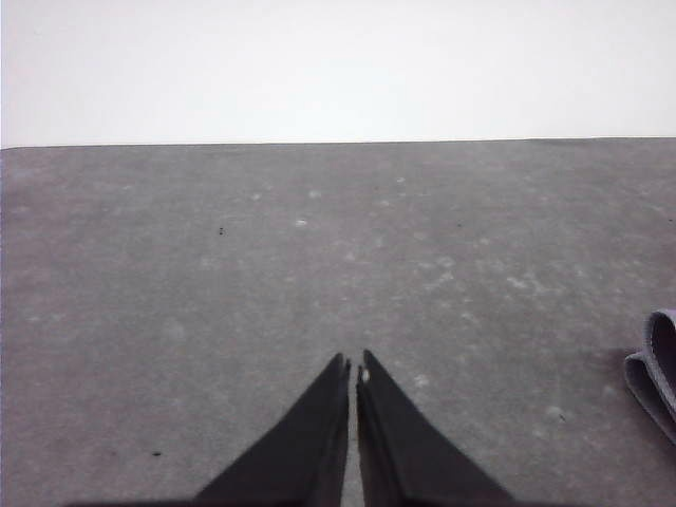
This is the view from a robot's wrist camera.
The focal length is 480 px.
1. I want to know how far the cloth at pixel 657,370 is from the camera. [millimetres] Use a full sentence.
The cloth at pixel 657,370 sits 274 mm from the camera.
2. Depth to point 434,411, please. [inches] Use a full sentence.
The camera is separated from point 434,411 by 10.9 in.
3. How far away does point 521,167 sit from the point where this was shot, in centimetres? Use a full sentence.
Measured from the camera, point 521,167 is 64.4 cm away.
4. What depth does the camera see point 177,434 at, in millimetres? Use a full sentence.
Point 177,434 is at a depth of 260 mm.
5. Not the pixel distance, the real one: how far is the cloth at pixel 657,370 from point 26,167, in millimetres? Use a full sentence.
A string stretched from the cloth at pixel 657,370 to point 26,167 would measure 693 mm.
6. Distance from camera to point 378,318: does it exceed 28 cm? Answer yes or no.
Yes
